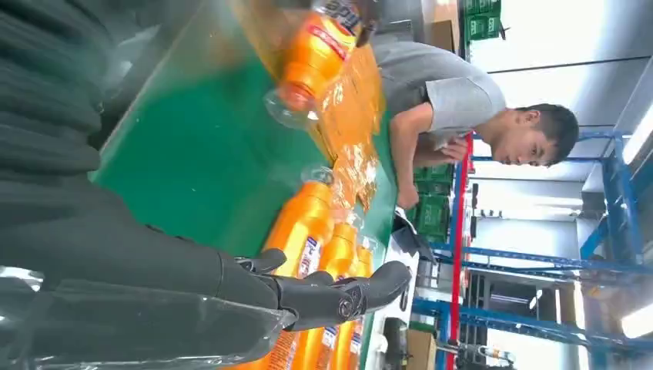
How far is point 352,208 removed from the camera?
684 mm

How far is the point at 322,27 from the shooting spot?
0.397m

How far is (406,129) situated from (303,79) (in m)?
0.553

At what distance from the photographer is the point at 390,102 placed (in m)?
0.946

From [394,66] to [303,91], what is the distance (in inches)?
24.26

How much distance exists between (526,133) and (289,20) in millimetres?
753

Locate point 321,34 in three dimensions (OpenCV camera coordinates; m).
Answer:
(-0.007, -0.183, 0.395)

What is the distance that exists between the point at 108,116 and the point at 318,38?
0.246 m

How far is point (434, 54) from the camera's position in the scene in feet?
2.966

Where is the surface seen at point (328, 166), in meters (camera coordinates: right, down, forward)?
(0.002, -0.037, 0.579)

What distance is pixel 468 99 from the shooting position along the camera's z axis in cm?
86.7

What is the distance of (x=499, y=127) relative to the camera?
3.030 feet

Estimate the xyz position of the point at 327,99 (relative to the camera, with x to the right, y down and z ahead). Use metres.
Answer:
(0.000, -0.147, 0.552)

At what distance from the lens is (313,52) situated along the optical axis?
0.392 m

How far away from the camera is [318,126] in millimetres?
533

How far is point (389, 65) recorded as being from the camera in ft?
3.038

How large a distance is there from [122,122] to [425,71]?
817mm
